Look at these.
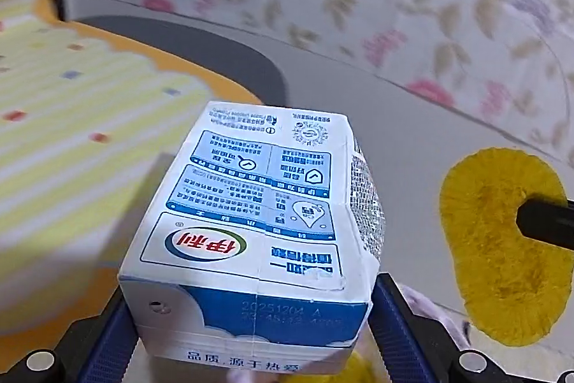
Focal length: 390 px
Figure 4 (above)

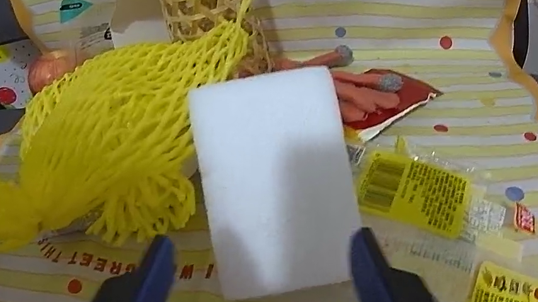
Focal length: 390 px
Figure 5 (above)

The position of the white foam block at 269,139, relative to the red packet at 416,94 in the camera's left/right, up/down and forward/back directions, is 5.2 in left, 1.7 in down and 5.7 in back.
